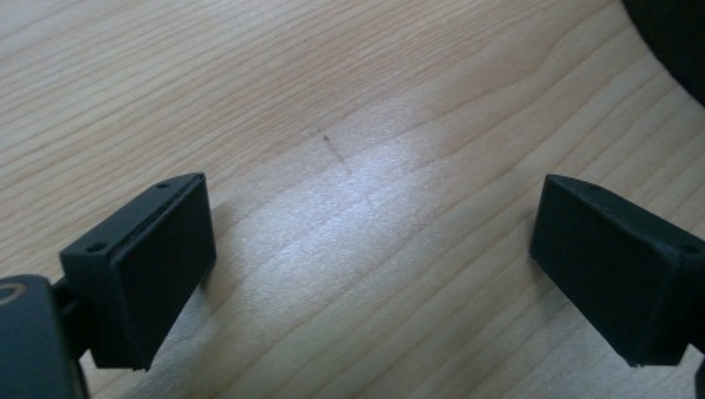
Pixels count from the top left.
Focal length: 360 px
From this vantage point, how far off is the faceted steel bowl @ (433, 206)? I don't see the faceted steel bowl anywhere in the frame.
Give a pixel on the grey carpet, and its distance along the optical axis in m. I can't find the grey carpet in this picture.
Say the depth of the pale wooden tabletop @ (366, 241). 0.101m
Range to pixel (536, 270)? 0.101m
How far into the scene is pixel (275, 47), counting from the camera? 0.121m
